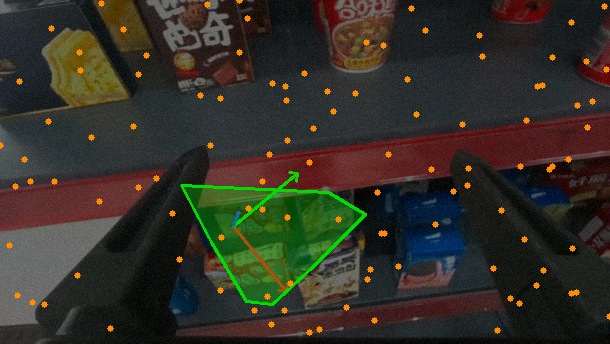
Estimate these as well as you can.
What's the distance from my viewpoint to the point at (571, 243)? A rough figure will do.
Approximately 80mm
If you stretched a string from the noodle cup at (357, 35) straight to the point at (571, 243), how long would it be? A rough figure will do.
Approximately 279mm
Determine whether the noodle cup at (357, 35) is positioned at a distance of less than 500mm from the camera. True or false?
True
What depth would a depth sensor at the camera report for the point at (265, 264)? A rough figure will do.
Approximately 541mm
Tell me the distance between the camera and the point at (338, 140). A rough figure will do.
Approximately 267mm
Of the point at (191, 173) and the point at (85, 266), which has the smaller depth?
The point at (85, 266)
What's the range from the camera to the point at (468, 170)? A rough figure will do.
Approximately 111mm
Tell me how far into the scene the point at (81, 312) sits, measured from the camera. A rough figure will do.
Approximately 61mm
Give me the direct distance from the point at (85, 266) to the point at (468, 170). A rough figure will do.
Approximately 119mm
